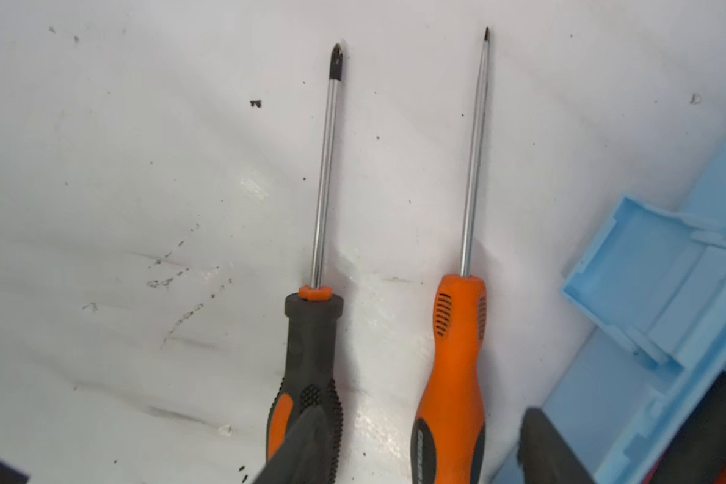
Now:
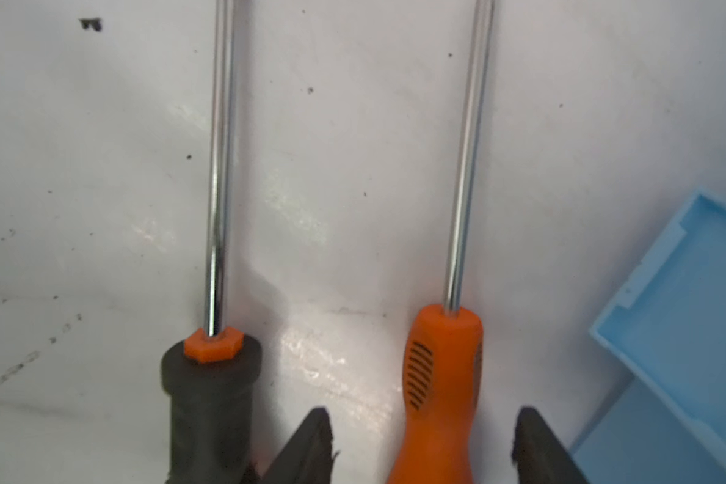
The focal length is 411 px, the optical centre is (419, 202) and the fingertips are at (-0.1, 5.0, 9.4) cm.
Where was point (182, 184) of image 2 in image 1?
[300, 195]
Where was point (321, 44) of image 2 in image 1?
[385, 111]
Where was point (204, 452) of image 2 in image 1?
[308, 358]
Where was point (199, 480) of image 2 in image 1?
[304, 377]
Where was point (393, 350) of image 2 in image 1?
[427, 306]
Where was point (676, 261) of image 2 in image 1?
[612, 240]
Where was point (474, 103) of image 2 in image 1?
[476, 144]
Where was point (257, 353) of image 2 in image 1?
[341, 304]
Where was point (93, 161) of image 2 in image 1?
[249, 182]
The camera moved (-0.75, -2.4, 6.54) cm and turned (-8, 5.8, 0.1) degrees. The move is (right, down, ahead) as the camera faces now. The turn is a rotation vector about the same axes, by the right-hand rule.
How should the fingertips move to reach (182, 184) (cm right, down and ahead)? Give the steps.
In image 1: (300, 195)
Lens distortion: small
With the camera's turn undone = (300, 195) rotated by (8, -5.8, -0.1) degrees = (251, 136)
Shift in x = 251 - 182 = 69 px
Pixels from centre = 251 - 419 = -168 px
Depth = (focal length * move right - pixels from centre * move ahead) / shift = (411 * (-0.75) - (-168) * 6.54) / 69 = (-308.25 - (-1098.72)) / 69 = 790.47 / 69 = 11.5 cm
Right of the camera = (x - centre x) * depth / focal length = (182 - 419) * 11.5 / 411 = -6.6 cm
Down from the camera = (y - centre y) * depth / focal length = (184 - 202) * 11.5 / 411 = -0.5 cm
From the fingertips = (right, down, depth) - fingertips = (-6.6, -0.5, 11.5) - (-0.1, 5.0, 9.4) = (-6.5, -5.5, 2.1) cm
If I closed now, would that point be between the fingertips? no
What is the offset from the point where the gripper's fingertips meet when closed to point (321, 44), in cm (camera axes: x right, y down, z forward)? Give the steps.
In image 1: (385, 111)
Lens distortion: small
With the camera's turn undone = (385, 111) rotated by (8, -5.8, -0.1) degrees = (340, 47)
Shift in x = 340 - 321 = 19 px
Pixels from centre = 340 - 419 = -79 px
Depth = (focal length * move right - pixels from centre * move ahead) / shift = (411 * (-0.75) - (-79) * 6.54) / 19 = (-308.25 - (-516.66)) / 19 = 208.41 / 19 = 11.0 cm
Right of the camera ~ -2.6 cm
Down from the camera ~ -3.9 cm
From the fingertips = (right, down, depth) - fingertips = (-2.6, -3.9, 11.0) - (-0.1, 5.0, 9.4) = (-2.5, -8.9, 1.6) cm
If I closed now, would that point be between the fingertips? no
